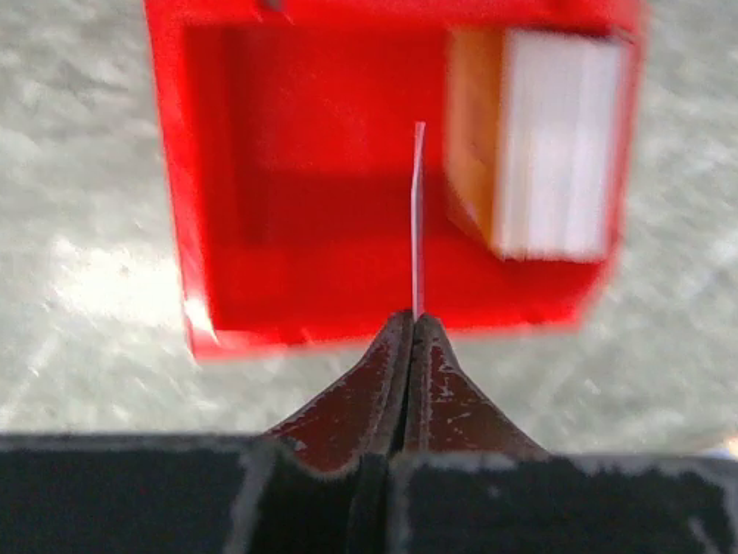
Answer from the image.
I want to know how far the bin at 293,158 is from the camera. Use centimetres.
27.8 centimetres, roughly.
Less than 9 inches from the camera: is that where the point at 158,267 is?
no
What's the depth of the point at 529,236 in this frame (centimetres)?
The camera is 24.2 centimetres from the point at 529,236.
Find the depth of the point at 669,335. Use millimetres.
Maybe 337 millimetres.
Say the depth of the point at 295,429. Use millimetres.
Roughly 84 millimetres from the viewpoint.
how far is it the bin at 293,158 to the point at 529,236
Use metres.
Around 0.107 metres.
